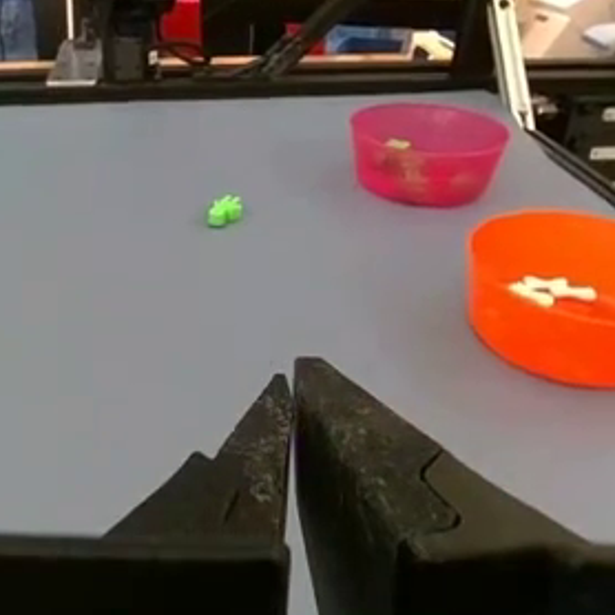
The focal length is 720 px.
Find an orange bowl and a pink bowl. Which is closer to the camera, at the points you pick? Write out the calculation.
Orange bowl: at (605, 341), depth ≈ 32.6 cm
Pink bowl: at (443, 160), depth ≈ 49.7 cm
Depths: 32.6 < 49.7
Closer to the camera: orange bowl
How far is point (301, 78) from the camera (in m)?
0.75
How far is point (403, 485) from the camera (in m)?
0.07
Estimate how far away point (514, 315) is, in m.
0.35
